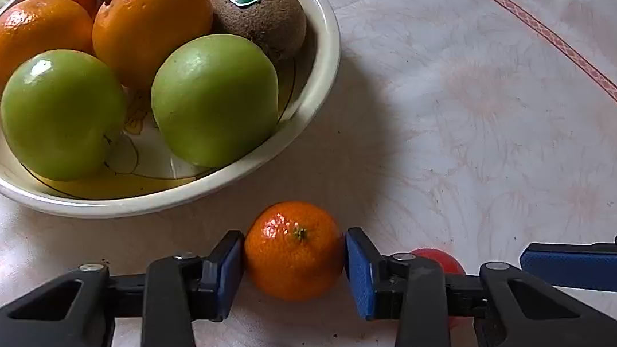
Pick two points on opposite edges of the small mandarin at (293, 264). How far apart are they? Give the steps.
True span: about 3.4 cm
Endpoints: (293, 201), (293, 301)
Span in the image = 301 - 201 = 100 px
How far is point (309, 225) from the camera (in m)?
0.137
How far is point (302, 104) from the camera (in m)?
0.175
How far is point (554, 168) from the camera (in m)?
0.206
